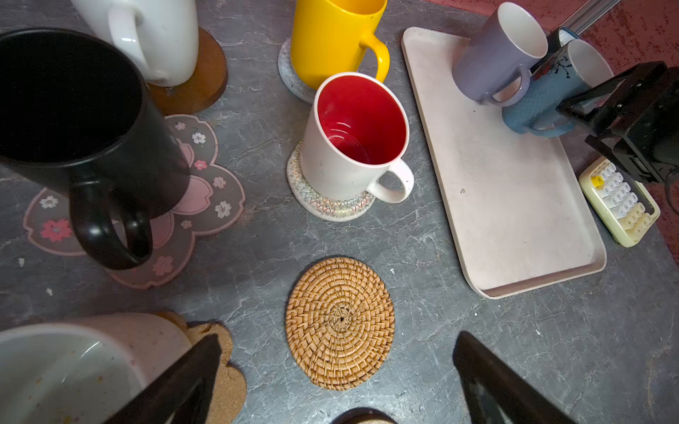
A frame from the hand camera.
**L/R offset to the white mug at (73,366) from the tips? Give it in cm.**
18.5 centimetres to the left.

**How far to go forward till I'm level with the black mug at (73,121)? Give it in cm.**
About 12.3 centimetres.

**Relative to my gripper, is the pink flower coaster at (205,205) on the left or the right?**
Left, I think.

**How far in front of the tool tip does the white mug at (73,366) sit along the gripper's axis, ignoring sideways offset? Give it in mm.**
45 millimetres forward.

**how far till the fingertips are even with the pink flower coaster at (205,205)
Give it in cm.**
Approximately 14.0 centimetres.

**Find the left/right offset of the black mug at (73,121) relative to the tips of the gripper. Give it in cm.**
19.0 centimetres to the left, approximately.

